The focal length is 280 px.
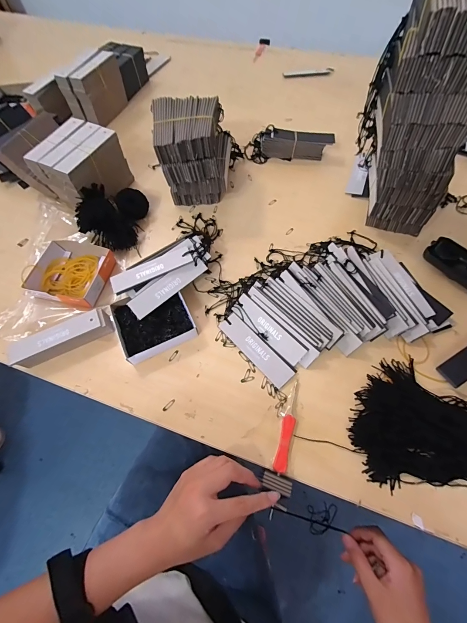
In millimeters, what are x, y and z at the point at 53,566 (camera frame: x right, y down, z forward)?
(-184, 260, 291)

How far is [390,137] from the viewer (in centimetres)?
35.8

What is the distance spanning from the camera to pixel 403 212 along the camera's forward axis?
18.11 inches

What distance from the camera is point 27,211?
553 millimetres

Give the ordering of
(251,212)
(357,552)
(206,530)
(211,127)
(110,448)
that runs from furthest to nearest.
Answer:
(110,448) → (251,212) → (211,127) → (357,552) → (206,530)

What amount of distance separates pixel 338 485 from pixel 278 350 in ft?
0.565

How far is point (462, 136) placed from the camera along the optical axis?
0.340 m

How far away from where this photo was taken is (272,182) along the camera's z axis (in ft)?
1.877

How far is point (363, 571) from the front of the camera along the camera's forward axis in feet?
1.093

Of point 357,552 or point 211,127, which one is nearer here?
point 357,552

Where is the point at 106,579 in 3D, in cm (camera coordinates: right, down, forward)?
(-12.7, 26.9, 28.7)

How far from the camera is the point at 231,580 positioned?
0.425 meters

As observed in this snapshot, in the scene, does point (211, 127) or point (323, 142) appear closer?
point (211, 127)

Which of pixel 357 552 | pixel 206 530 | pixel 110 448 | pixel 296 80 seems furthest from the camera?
pixel 110 448

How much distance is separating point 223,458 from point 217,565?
0.829 feet

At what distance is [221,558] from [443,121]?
67.0cm

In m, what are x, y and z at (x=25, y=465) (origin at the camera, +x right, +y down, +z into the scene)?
(-0.759, 0.562, 1.037)

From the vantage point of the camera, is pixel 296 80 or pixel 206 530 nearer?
pixel 206 530

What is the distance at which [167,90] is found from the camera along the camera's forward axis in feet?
2.493

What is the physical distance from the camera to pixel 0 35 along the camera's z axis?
88.8cm

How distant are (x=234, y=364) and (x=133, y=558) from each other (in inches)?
9.22

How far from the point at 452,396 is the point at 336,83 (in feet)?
2.600

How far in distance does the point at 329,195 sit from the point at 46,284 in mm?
533
